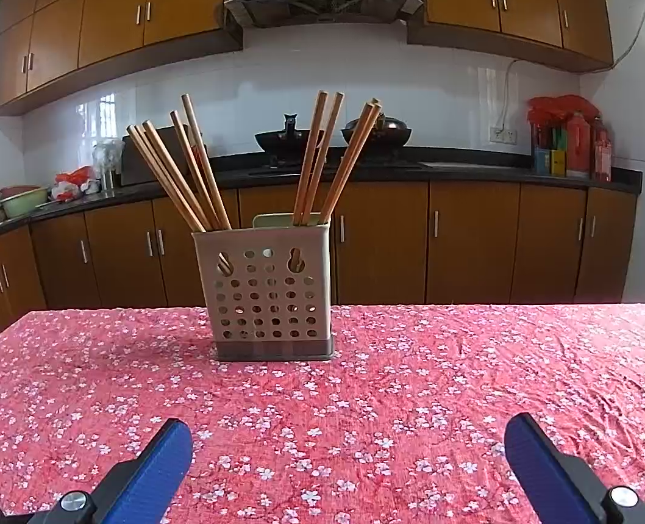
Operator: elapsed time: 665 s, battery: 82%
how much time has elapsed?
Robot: 665 s
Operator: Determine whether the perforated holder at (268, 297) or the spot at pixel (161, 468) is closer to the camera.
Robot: the spot at pixel (161, 468)
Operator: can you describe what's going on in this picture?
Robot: a beige holder full of chopsticks stands on a table covered with a red floral cloth, and two blue-padded gripper fingers poke in from the bottom corners. behind it is a kitchen with brown cabinets, a dark countertop and two pans on the stove. there are also some bottles and a red plastic bag on the counter at the right.
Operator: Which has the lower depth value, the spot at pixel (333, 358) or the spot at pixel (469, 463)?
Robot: the spot at pixel (469, 463)
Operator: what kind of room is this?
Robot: it's a kitchen.
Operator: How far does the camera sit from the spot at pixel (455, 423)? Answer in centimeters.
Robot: 27.4 centimetres
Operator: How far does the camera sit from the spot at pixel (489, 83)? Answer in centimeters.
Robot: 182.8 centimetres
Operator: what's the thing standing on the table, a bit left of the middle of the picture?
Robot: it's a beige utensil holder with holes in it, holding wooden chopsticks.
